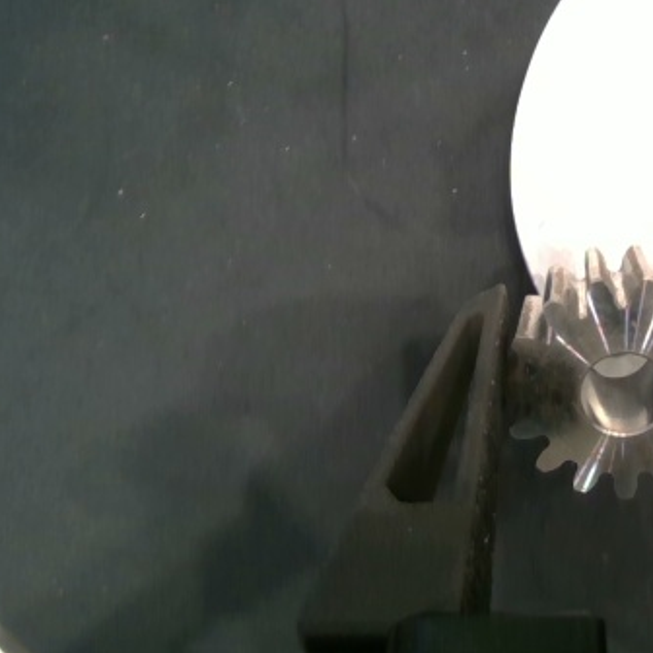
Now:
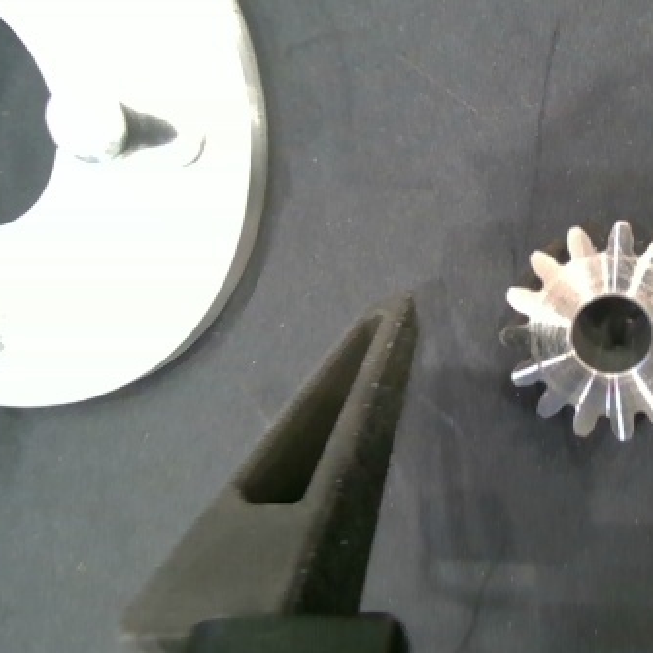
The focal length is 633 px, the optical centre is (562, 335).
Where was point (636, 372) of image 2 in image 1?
moved
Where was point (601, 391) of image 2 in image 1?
moved
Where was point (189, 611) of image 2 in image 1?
on the gripper
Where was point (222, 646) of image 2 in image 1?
on the gripper
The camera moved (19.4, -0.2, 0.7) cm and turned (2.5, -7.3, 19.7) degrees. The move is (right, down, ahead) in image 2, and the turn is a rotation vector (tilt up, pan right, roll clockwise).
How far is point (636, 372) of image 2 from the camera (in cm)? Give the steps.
In image 1: it moved, so can't triangulate
Depth ≈ 11.9 cm
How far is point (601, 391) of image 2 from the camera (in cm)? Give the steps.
In image 1: it moved, so can't triangulate
Depth ≈ 12.1 cm
